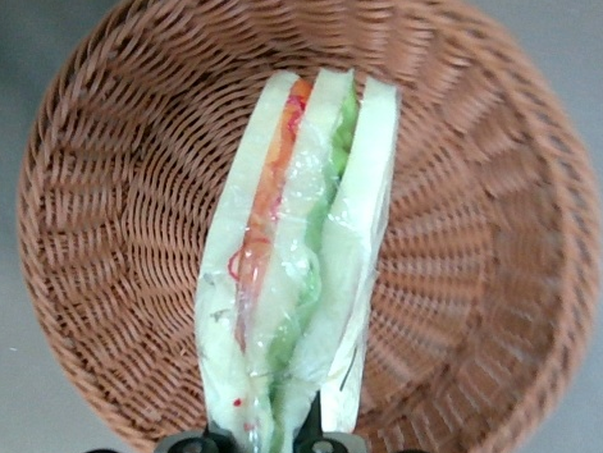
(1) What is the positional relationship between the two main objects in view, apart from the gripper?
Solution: The wrapped sandwich is in the round basket.
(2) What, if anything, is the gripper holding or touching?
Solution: The wrapped sandwich
(3) Which has the lower depth value, point (55, 444) or the sandwich at (300, 307)?
Solution: The sandwich at (300, 307), it seems.
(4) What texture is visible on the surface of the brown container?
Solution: The brown container has a woven, wicker-like texture.
(5) Give an estimate of the distance between point (310, 21) and the sandwich at (300, 307). A rough figure will do.
Solution: Somewhere around 16 centimetres.
(6) Tell me which of point (562, 251) and point (373, 73) sits nearer to the lens.
Solution: Point (562, 251) is closer.
(7) Which has the lower depth value, point (434, 310) or point (355, 173)?
Solution: Should be point (355, 173).
